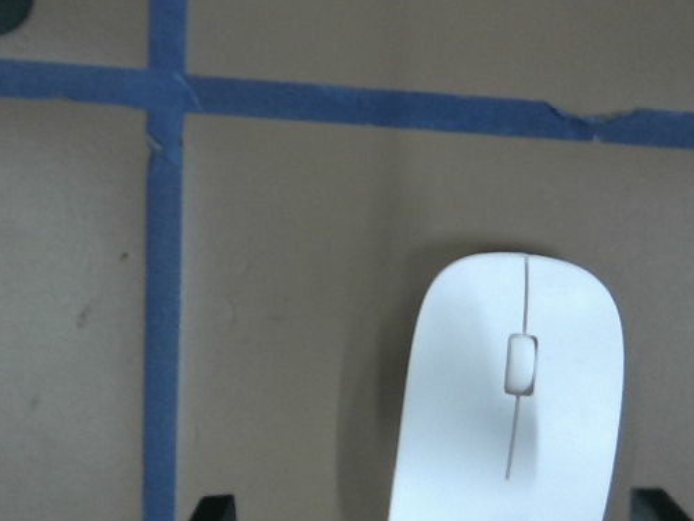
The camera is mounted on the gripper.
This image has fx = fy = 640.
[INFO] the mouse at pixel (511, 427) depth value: 17.1 cm
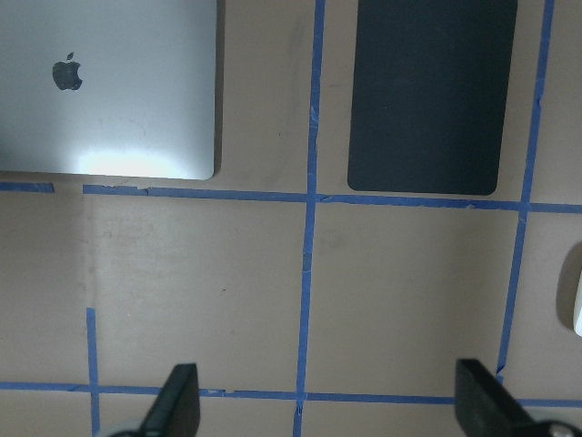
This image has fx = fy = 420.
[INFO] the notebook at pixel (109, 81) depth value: 43.6 cm
